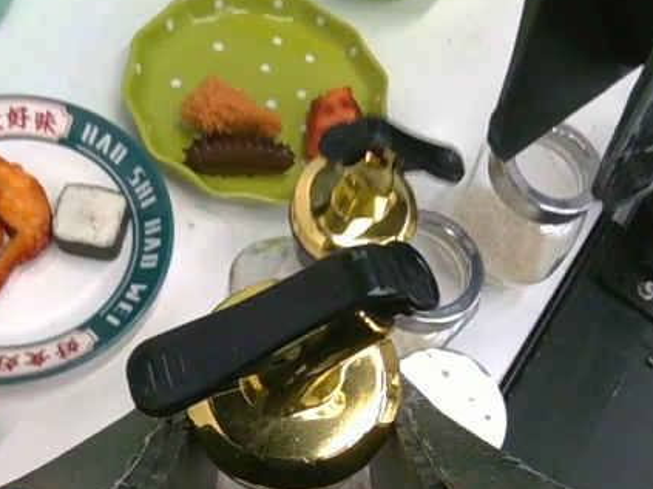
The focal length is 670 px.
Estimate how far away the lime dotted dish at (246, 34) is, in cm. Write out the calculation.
Physical size ≈ 15.1 cm
Opposite edges: (172, 1), (303, 149)
Size in pixels = √((303 − 172)² + (149 − 1)²) = 198 px
Distance from the camera = focal length × physical size ÷ size in pixels = 670 × 15.1 ÷ 198 = 51.1 cm
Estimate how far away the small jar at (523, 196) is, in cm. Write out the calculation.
Physical size ≈ 7.8 cm
Opposite edges: (479, 161), (575, 238)
Size in pixels = √((575 − 479)² + (238 − 161)²) = 123 px
Distance from the camera = focal length × physical size ÷ size in pixels = 670 × 7.8 ÷ 123 = 42.5 cm
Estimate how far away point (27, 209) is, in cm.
41.6
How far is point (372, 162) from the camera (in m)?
0.16
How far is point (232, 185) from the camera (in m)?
0.47
